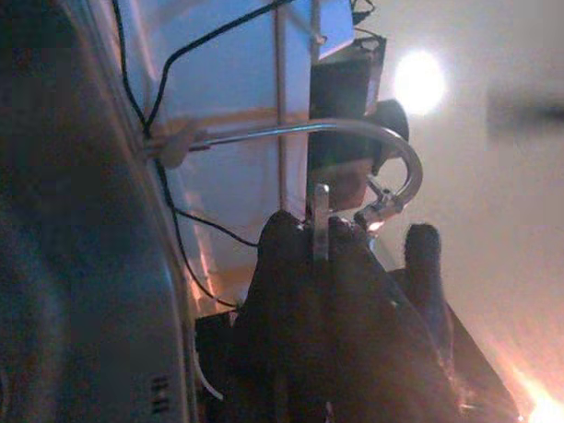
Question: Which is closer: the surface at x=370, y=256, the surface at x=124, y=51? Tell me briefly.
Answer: The surface at x=370, y=256, it seems.

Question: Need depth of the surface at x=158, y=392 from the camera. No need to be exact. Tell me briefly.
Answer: I'd say 48 centimetres.

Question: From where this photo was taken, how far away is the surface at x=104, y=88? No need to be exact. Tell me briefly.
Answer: Maybe 37 centimetres.

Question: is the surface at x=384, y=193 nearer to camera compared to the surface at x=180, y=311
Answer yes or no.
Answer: Yes

